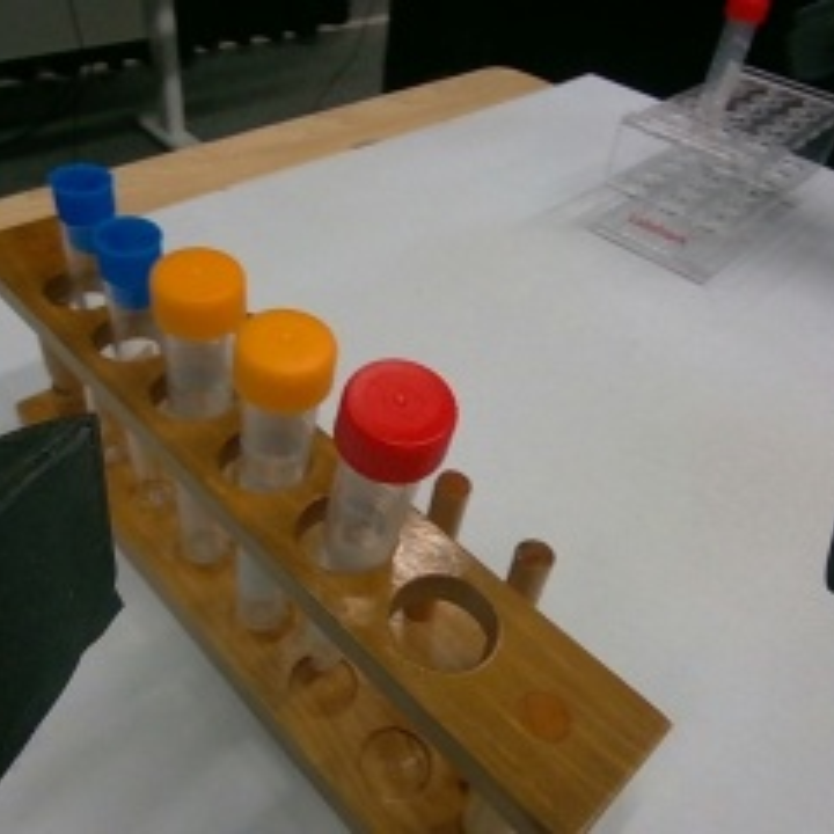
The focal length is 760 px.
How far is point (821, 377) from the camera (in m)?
0.379
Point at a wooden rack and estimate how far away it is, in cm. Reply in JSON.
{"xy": [474, 721], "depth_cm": 14.0}
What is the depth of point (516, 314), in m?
0.392
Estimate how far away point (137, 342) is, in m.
0.202
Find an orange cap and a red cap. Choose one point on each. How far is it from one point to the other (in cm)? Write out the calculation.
Orange cap: pixel (283, 359), depth ~ 15.0 cm
Red cap: pixel (397, 408), depth ~ 13.1 cm
Gap in the image plane ~ 2.5 cm
Depth gap = 15.0 - 13.1 = 1.9 cm
Total distance = sqrt(gap in the image plane**2 + depth gap**2) = sqrt(2.5**2 + 1.9**2) = 3.1 cm
